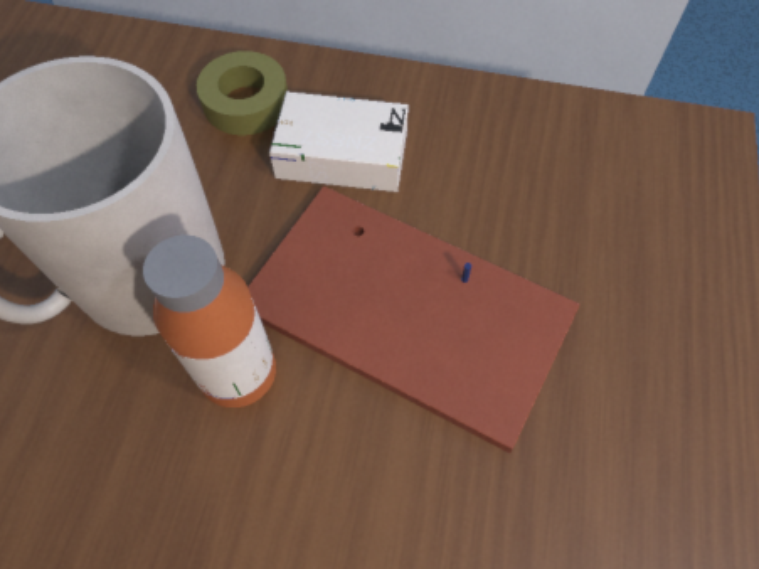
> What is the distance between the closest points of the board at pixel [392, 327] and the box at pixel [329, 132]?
Approximately 8 mm
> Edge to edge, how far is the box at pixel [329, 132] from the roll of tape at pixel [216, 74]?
Approximately 7 mm
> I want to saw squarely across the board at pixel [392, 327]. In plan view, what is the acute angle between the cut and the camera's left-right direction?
Approximately 60°
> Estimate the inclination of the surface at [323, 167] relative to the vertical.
Approximately 1°
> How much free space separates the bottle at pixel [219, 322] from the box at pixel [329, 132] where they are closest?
Approximately 115 mm
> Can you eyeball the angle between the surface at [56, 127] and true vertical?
Approximately 1°
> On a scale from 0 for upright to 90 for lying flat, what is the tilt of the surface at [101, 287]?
Approximately 2°
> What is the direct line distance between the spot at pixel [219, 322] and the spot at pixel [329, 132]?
Approximately 182 mm
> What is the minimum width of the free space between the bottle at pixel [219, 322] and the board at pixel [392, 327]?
Approximately 9 mm
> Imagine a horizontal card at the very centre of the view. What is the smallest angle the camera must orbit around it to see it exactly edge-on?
Approximately 61°
